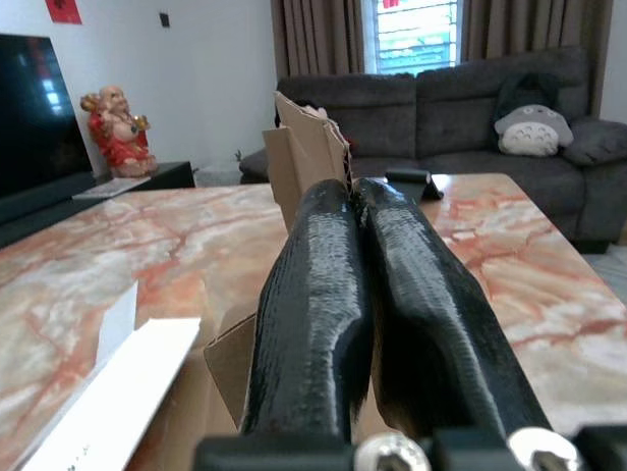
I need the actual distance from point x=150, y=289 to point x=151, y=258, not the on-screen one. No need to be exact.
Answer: Somewhere around 102 millimetres.
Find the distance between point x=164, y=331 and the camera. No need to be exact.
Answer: Somewhere near 343 millimetres.
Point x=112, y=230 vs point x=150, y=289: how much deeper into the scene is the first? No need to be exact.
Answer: My estimate is 233 millimetres.
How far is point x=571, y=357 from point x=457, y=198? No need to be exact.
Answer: Just about 400 millimetres.
